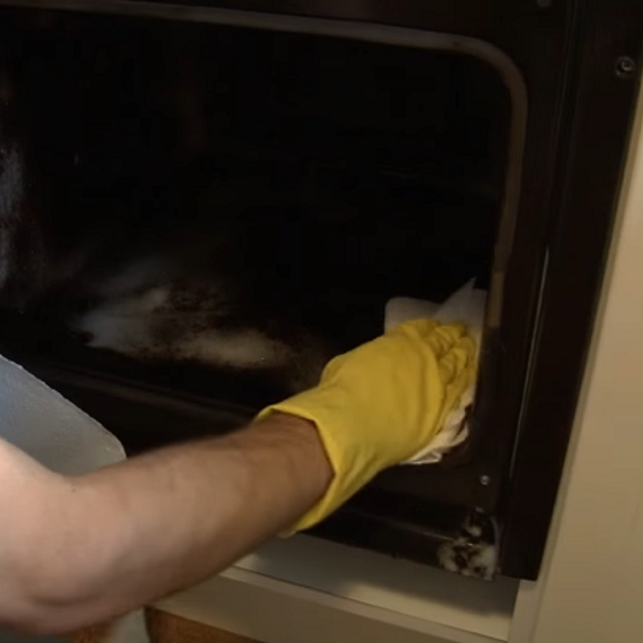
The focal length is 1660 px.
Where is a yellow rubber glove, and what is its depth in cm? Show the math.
Location: (383, 404)
Opposite edges: (293, 527), (464, 327)
Size in the image = √((464 − 293)² + (527 − 327)²) = 263 px
Real size ≈ 19.0 cm
Depth = focal length × real size ÷ size in the image = 1660 × 19.0 ÷ 263 = 119.9 cm
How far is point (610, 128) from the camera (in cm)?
103.8
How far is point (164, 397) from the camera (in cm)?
134.2
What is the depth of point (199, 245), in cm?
153.6
